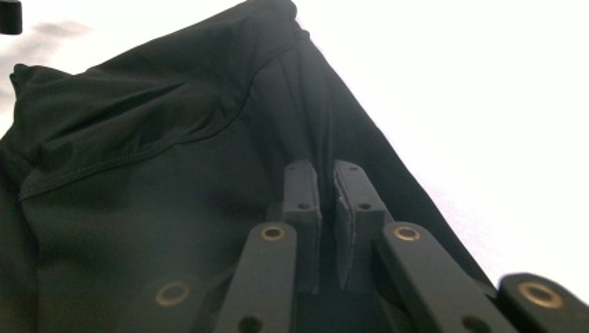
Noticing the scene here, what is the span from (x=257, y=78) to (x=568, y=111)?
169 mm

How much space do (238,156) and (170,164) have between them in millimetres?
41

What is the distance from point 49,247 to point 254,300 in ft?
0.55

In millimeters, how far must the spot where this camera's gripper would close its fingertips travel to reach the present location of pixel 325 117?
54

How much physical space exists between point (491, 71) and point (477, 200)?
8.7 centimetres

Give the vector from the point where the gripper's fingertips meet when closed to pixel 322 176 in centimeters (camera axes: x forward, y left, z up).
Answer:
(1.9, -0.4, 0.2)

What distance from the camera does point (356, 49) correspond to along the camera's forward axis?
20.7 centimetres

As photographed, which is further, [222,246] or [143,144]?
[143,144]

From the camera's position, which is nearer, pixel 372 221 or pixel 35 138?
pixel 372 221

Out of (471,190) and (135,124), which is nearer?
(471,190)

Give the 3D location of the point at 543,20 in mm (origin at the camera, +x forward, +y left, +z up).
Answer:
(190, -158, 93)

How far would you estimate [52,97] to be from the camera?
0.712 feet

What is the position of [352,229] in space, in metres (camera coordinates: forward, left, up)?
(0.077, -0.015, -0.016)

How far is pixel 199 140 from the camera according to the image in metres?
0.18

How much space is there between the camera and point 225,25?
19.6 cm

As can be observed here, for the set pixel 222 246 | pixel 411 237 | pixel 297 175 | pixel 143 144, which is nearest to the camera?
pixel 411 237

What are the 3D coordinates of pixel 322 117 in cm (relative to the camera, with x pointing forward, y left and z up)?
(15.5, -1.5, 2.5)

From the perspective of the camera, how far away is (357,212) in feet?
0.24

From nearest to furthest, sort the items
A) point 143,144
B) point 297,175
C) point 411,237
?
1. point 411,237
2. point 297,175
3. point 143,144

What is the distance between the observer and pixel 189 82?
203 millimetres

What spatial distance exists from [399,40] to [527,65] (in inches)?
2.99

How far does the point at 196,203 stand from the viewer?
162 millimetres

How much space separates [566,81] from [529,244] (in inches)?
4.00

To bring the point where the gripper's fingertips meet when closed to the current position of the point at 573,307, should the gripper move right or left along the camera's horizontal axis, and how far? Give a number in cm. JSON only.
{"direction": "right", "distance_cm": 3.8}

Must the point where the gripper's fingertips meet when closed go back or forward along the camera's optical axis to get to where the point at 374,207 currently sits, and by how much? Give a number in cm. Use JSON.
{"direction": "back", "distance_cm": 3.7}

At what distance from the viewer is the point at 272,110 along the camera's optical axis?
0.553ft

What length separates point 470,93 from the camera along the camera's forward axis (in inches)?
6.84
